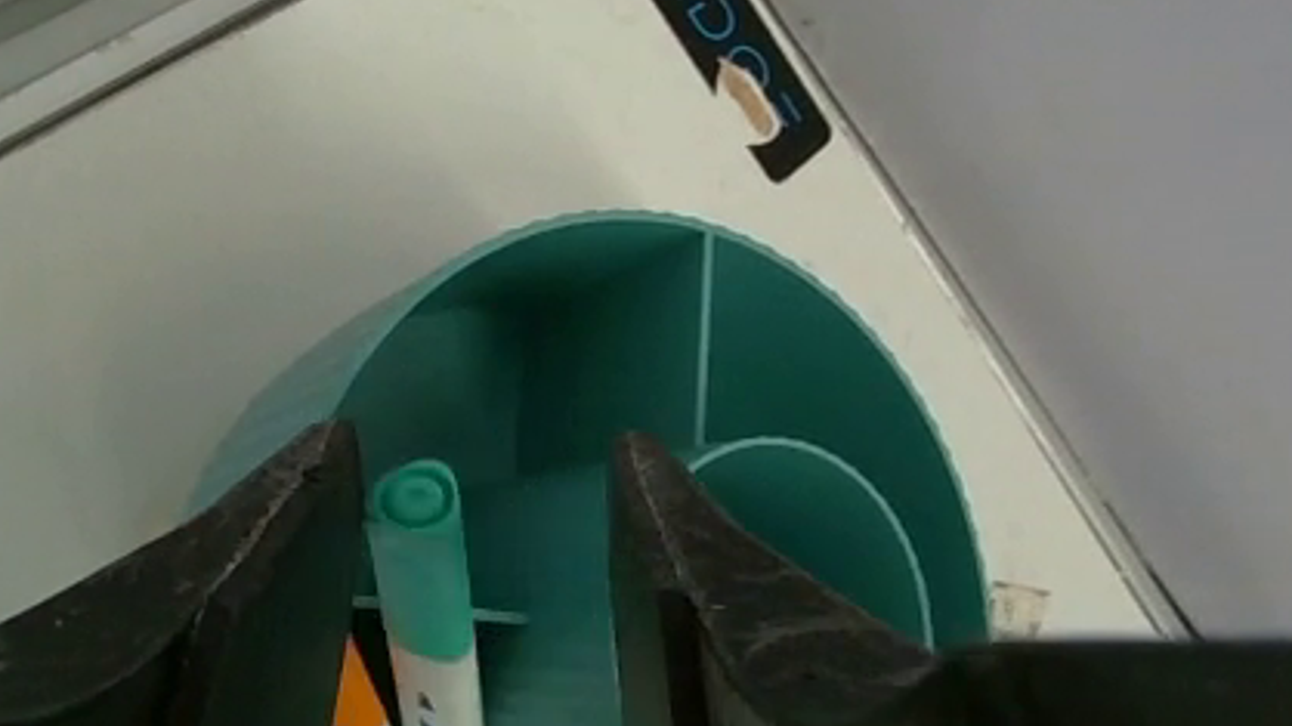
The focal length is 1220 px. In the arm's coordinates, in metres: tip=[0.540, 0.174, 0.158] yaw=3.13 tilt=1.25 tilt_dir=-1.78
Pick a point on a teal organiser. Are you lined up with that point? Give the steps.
Teal organiser: at (579, 332)
Where the gripper would land if lowered vertically: (454, 465)
Error right in the image ≈ 0.063 m
Error up in the image ≈ 0.046 m
Image right, in the arm's axes = (cos(yaw), sin(yaw)) = (cos(3.13), sin(3.13)) = (-1.000, 0.012)
Image up, in the arm's axes = (-sin(yaw), cos(yaw)) = (-0.012, -1.000)
Move = error right · image right + error up · image up = 0.063 · (-1.000, 0.012) + 0.046 · (-0.012, -1.000) = (-0.064, -0.045) m
Goal = tip + move = (0.540, 0.174) + (-0.064, -0.045) = (0.476, 0.129) m
Length of the move = √((-0.064)² + (-0.045)²) = 0.078 m
Lined up (within 0.02 m)? 0.078 ≥ 0.02, so no
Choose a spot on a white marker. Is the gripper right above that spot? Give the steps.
White marker: at (412, 511)
Where the gripper would land if lowered vertically: (454, 465)
Error right in the image ≈ -0.006 m
Error up in the image ≈ -0.006 m
Image right, in the arm's axes = (cos(yaw), sin(yaw)) = (cos(3.13), sin(3.13)) = (-1.000, 0.012)
Image up, in the arm's axes = (-sin(yaw), cos(yaw)) = (-0.012, -1.000)
Move = error right · image right + error up · image up = -0.006 · (-1.000, 0.012) + (-0.006) · (-0.012, -1.000) = (0.006, 0.006) m
Goal = tip + move = (0.540, 0.174) + (0.006, 0.006) = (0.546, 0.180) m
Length of the move = √(0.006² + 0.006²) = 0.008 m
Lined up (within 0.02 m)? 0.008 < 0.02, so yes
